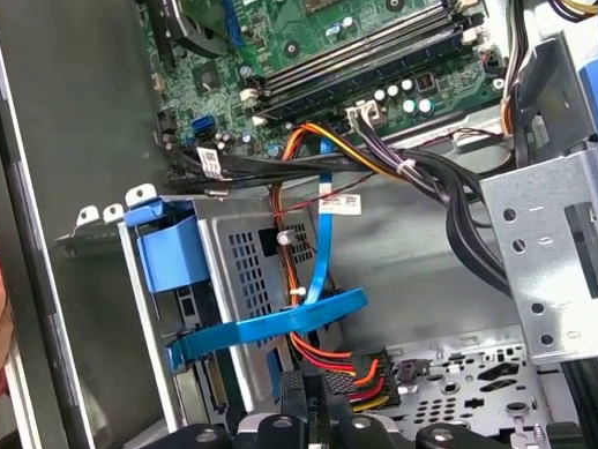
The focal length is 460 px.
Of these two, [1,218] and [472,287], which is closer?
[1,218]

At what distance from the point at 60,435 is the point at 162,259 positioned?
98 millimetres

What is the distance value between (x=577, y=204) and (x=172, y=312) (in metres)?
0.164

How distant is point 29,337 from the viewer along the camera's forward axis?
0.214 metres

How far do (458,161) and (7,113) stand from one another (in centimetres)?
26.1

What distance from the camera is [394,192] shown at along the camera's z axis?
12.69 inches

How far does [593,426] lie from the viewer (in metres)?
0.156

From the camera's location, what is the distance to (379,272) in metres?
0.330

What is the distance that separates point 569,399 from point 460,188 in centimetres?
10.1

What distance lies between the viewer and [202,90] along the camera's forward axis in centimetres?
35.2

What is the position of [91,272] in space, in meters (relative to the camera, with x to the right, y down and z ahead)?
(-0.122, 0.028, 0.265)

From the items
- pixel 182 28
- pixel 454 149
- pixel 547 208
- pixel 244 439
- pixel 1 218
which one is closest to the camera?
pixel 244 439

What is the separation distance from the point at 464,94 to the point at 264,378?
0.206 m

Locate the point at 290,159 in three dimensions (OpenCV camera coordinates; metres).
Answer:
(-0.005, -0.039, 0.273)

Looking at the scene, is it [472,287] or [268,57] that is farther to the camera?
[268,57]

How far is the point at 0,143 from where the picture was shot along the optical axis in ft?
0.713

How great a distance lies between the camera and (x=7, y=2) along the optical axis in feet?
0.779

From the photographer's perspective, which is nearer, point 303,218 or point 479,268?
point 479,268

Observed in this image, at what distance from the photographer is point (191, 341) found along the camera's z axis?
6.08 inches

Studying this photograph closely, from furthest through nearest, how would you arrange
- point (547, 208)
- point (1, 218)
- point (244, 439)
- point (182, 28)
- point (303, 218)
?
point (303, 218)
point (182, 28)
point (1, 218)
point (547, 208)
point (244, 439)

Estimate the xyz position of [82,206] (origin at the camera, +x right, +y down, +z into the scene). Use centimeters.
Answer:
(-12.3, -1.1, 25.6)

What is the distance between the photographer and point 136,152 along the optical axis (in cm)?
32.6

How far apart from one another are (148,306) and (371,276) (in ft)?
0.564
